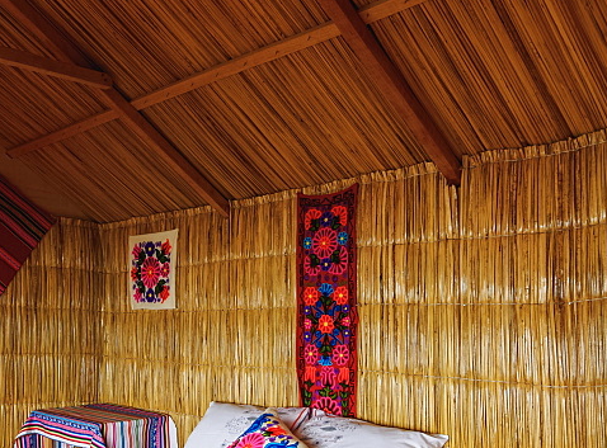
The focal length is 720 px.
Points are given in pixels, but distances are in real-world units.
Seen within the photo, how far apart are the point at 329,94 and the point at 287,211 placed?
0.87 meters

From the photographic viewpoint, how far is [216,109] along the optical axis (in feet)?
11.9

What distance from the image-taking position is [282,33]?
3089mm

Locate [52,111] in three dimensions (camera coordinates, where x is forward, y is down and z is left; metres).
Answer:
(4.09, -0.65, 1.45)

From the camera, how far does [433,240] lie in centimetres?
335

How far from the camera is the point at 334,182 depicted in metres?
3.75

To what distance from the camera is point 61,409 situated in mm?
4558

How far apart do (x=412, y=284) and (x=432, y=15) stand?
3.94 ft

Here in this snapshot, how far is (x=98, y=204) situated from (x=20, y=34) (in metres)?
1.49

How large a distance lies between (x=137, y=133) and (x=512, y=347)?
225 cm

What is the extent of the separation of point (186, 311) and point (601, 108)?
8.42ft

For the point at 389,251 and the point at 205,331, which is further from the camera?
the point at 205,331

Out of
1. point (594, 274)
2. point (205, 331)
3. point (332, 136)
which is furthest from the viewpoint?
point (205, 331)

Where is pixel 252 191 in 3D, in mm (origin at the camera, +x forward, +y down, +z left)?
(4098, -178, 300)

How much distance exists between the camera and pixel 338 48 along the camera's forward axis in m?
3.05

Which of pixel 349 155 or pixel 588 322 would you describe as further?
pixel 349 155

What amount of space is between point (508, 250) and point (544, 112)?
56 centimetres

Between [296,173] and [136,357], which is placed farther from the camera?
[136,357]

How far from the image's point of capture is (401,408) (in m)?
3.37

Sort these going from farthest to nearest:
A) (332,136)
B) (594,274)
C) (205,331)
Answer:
1. (205,331)
2. (332,136)
3. (594,274)

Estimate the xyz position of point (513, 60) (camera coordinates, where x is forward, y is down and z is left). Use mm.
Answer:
(2819, -576, -742)

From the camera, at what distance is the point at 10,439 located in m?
4.33

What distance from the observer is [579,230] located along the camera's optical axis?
9.65 feet
